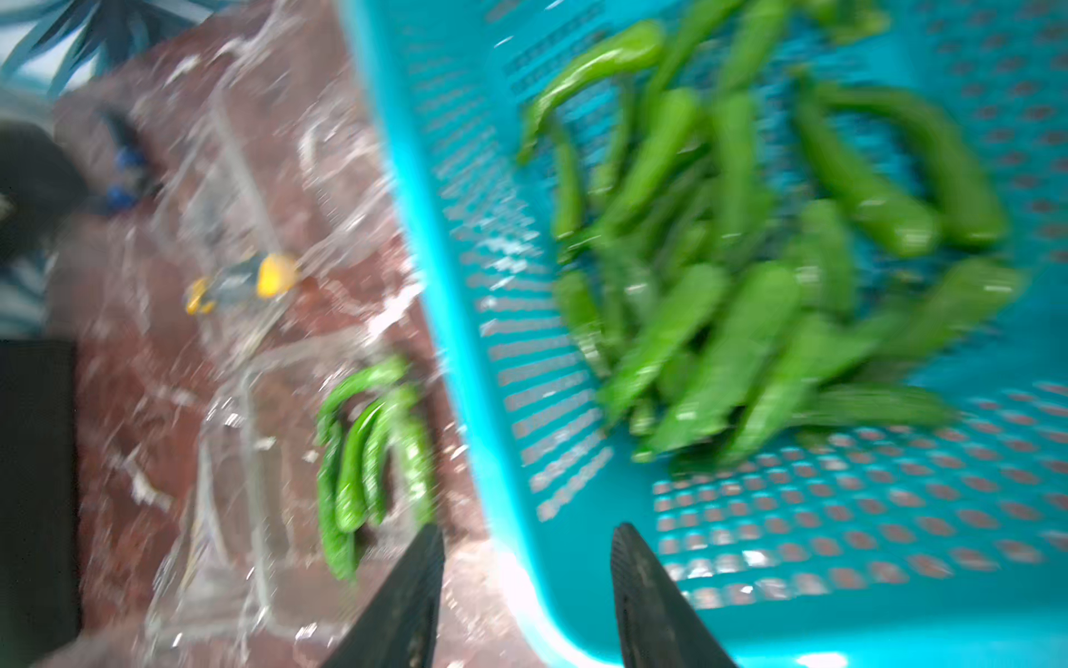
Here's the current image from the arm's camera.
Q: From the gripper camera's point of view, where exactly is the small green pepper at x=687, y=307? Please answer with x, y, z in m using the axes x right, y down, z forward.
A: (0.073, -0.009, 0.167)
